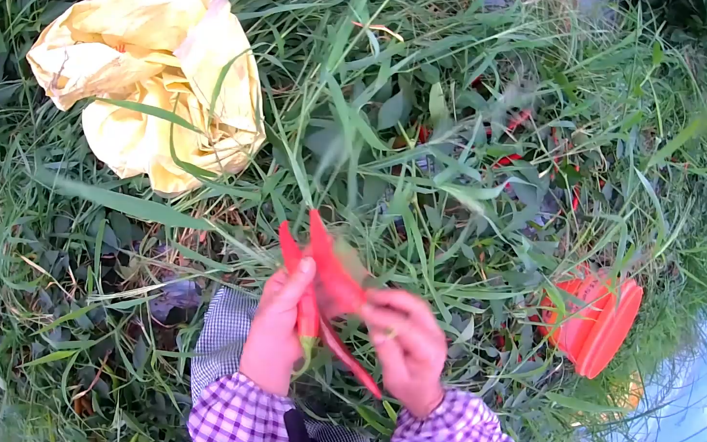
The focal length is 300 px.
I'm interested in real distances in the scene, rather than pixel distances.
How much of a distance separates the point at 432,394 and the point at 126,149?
1.618ft

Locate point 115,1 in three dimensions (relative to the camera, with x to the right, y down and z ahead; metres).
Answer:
(-0.218, -0.204, 0.148)

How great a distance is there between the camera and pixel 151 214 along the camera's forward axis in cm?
19.3

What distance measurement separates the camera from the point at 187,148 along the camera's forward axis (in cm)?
31.7

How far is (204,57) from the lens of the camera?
0.758ft

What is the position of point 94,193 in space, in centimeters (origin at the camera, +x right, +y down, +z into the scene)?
(-20.4, -2.0, 16.8)

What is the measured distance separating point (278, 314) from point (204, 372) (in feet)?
0.67

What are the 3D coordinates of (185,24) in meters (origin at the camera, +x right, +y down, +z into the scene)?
(-0.164, -0.195, 0.210)

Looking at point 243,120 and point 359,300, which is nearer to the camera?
point 359,300

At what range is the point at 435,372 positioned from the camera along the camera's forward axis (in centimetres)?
24.7

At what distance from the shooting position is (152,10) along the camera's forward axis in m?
0.18

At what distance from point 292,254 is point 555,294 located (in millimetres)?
394

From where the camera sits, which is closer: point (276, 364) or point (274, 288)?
point (276, 364)

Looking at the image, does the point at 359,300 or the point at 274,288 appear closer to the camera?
the point at 359,300

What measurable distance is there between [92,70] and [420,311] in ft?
1.31

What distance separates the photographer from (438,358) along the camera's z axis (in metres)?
0.24

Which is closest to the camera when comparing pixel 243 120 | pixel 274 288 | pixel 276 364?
pixel 276 364

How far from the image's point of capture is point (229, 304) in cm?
43.1

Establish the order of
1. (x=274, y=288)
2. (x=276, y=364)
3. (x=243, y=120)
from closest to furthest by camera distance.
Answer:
1. (x=276, y=364)
2. (x=274, y=288)
3. (x=243, y=120)

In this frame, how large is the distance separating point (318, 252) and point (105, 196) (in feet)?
0.71

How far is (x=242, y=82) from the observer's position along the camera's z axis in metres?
0.33

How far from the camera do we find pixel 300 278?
27.8 cm

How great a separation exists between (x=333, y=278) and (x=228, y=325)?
240 mm
